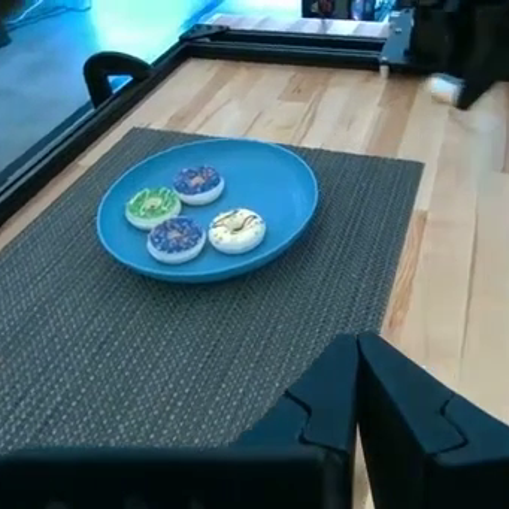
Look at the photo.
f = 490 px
Would the small blue-iced sprinkled donut near x=178, y=238 make it through a 90 millimetres-wide passage? Return a boolean.
Answer: True
Depth comparison between the small blue-iced sprinkled donut near x=178, y=238 and the blue plate near x=270, y=178: which is farther?
Answer: blue plate
What's the spatial distance between the small blue-iced sprinkled donut near x=178, y=238 and the blue plate near x=270, y=178? Measure in mm. Leave out the unit.
Answer: 121
